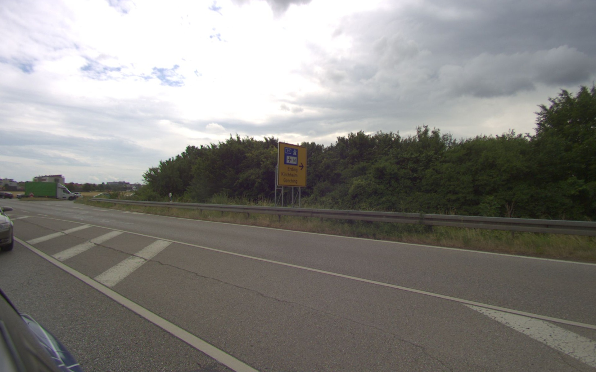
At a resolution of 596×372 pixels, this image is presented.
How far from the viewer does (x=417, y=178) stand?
19.8 metres

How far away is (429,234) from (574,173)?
1356 centimetres

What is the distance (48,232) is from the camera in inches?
451

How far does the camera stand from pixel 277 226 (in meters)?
11.9

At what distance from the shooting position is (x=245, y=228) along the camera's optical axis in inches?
477

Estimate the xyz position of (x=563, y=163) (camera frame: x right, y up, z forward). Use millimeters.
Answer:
(14084, 1068, 16151)

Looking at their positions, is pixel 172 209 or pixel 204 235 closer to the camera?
pixel 204 235

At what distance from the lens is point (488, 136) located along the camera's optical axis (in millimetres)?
21757

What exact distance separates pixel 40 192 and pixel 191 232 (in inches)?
2362

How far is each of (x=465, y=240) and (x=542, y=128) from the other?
51.9ft

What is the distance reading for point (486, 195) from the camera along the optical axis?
1621cm

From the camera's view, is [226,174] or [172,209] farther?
[226,174]

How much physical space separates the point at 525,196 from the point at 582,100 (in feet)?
25.7

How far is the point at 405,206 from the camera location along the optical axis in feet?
57.3

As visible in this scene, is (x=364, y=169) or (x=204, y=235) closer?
(x=204, y=235)

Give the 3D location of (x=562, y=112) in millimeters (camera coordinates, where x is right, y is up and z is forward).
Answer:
(15896, 4146, 18310)

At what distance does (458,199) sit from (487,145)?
3.62 metres

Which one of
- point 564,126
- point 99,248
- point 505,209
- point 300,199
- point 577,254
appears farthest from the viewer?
point 300,199

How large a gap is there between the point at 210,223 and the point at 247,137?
1894cm

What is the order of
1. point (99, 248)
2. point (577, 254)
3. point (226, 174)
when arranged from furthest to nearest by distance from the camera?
point (226, 174) > point (99, 248) > point (577, 254)

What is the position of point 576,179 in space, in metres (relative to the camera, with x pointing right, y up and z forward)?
(13.79, 0.28, 15.09)

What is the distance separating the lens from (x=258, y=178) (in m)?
25.5

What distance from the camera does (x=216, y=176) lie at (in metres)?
27.6
